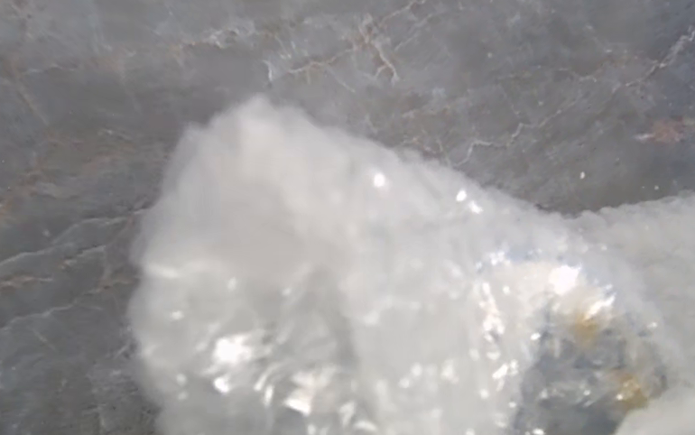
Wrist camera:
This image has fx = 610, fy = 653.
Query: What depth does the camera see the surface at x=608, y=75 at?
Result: The photo places the surface at x=608, y=75 at a depth of 286 mm.
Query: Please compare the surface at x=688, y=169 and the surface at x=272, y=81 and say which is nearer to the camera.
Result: The surface at x=688, y=169 and the surface at x=272, y=81 differ in depth, and the closer of them is the surface at x=272, y=81.
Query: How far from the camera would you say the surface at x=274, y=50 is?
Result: The surface at x=274, y=50 appears at a camera distance of 193 mm.
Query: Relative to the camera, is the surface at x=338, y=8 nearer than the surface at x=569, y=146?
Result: yes
